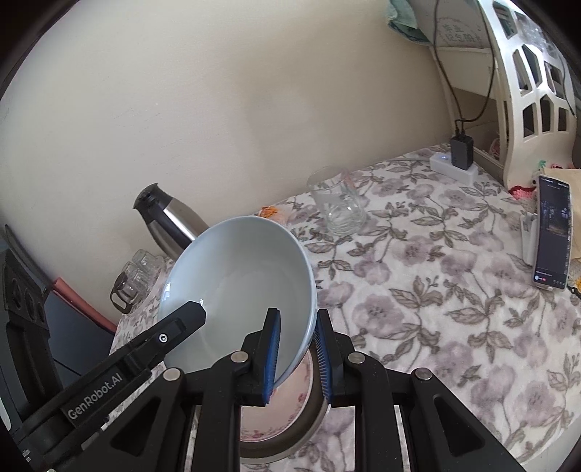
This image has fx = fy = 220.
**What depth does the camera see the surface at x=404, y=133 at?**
roughly 50 centimeters

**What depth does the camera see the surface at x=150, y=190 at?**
roughly 39 centimeters

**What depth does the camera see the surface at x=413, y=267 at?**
roughly 31 centimeters

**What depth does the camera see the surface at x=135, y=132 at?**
roughly 45 centimeters

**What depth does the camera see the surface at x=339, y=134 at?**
roughly 52 centimeters

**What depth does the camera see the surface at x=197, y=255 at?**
roughly 15 centimeters

